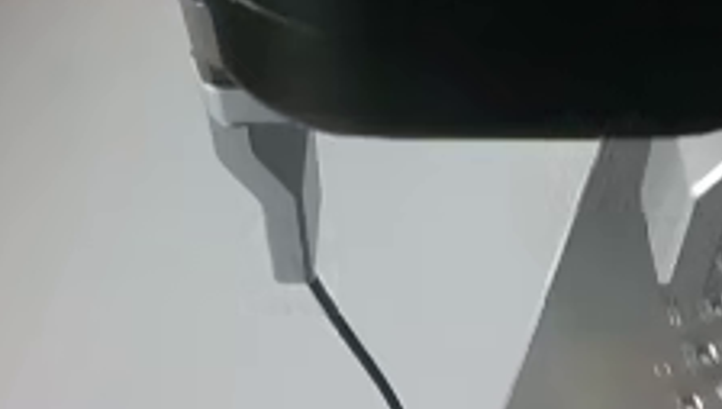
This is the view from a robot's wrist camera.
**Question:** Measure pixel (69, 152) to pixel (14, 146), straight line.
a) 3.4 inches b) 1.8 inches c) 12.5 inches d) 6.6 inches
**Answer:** a)

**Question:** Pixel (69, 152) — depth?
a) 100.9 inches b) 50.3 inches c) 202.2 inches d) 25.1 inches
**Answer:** b)

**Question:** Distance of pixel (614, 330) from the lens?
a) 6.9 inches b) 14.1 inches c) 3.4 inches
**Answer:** b)

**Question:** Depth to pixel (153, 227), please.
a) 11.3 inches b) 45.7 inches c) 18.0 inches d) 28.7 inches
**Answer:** b)

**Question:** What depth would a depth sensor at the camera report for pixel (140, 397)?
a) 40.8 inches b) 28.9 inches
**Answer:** a)

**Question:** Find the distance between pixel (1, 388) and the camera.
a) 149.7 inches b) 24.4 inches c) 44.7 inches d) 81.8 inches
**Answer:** c)

